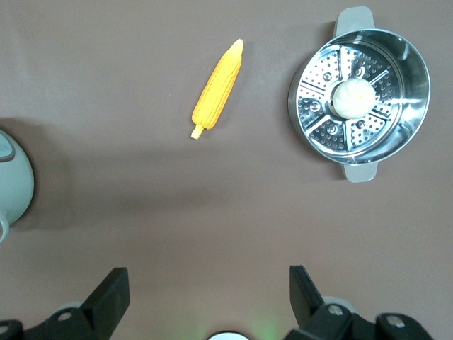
Question: How long is the corn at x=208, y=109 in actual size?
Answer: 20.9 cm.

Question: From this vantage point, how far off is the corn at x=208, y=109?
Answer: 53.1 cm.

Question: Does the width of the corn at x=208, y=109 exceed 2.1 cm?
Answer: Yes.

